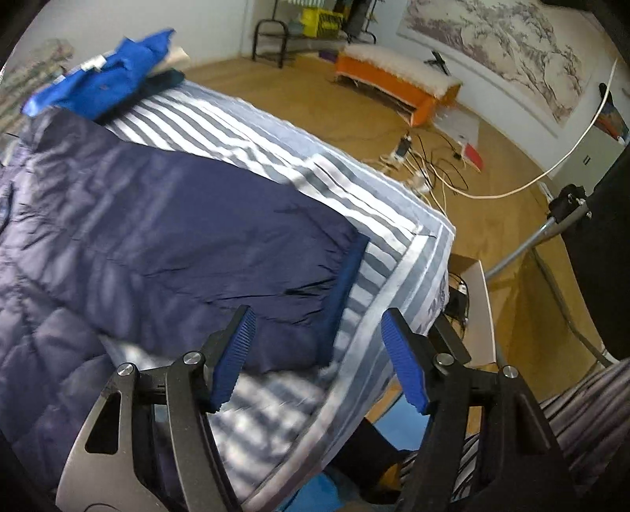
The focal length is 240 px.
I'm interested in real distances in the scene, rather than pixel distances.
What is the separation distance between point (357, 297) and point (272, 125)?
0.817 feet

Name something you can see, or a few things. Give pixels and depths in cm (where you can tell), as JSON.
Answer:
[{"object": "dark navy quilted jacket", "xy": [157, 236]}, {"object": "blue-and-white striped sheet", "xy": [244, 130]}, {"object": "blue cuff", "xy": [347, 291], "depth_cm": 18.8}]

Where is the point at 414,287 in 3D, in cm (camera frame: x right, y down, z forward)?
(9.2, 3.4, 21.1)

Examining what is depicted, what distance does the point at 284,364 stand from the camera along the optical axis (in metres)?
0.154

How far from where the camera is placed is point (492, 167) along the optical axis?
1.206m

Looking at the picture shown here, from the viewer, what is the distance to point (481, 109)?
5.569 ft

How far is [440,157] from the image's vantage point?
3.547 feet

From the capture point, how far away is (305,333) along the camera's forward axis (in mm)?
164

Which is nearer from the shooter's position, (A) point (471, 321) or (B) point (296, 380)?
(B) point (296, 380)

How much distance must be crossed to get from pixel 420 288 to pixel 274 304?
13.5 centimetres

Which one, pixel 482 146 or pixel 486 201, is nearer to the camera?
pixel 486 201

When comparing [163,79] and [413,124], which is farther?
[413,124]

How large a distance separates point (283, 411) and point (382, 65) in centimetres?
161.9

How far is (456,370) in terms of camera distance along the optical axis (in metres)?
0.065

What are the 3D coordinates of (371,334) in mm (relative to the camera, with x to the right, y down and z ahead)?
(44, 66, 181)

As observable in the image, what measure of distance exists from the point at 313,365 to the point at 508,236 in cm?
116.0

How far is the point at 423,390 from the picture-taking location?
62 mm

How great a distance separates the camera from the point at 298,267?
0.185 metres
